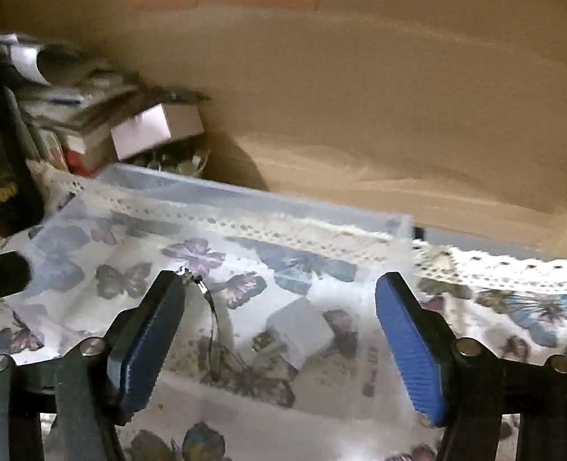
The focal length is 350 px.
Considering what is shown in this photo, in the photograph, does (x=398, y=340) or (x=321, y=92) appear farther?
(x=321, y=92)

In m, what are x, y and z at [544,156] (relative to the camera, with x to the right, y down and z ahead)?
(0.271, -0.068, 0.276)

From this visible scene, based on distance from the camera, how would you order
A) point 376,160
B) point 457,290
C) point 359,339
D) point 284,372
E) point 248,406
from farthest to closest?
point 376,160, point 457,290, point 359,339, point 284,372, point 248,406

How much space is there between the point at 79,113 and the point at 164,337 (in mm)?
272

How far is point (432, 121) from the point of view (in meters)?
0.296

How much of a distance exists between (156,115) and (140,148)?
0.039 metres

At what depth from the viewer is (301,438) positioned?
19.1cm

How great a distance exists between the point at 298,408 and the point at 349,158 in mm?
245

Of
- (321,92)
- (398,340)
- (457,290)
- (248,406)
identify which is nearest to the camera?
(398,340)

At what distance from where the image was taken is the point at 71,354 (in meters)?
0.069

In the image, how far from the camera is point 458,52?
246mm

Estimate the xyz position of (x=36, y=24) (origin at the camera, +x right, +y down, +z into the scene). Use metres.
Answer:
(-0.343, -0.272, 0.319)

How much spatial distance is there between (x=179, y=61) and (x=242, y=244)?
204mm

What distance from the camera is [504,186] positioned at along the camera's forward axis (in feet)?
1.025

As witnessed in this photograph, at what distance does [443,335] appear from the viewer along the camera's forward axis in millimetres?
81

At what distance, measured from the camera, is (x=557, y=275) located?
0.861 ft

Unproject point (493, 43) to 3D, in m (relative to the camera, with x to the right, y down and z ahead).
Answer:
(0.188, -0.158, 0.229)

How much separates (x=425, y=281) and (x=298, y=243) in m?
0.123

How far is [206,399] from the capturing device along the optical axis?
0.208 meters

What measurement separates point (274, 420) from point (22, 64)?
36.9 cm

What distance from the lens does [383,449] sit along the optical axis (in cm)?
18.3

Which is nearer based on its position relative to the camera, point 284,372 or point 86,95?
point 284,372

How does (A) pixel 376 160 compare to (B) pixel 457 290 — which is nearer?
(B) pixel 457 290
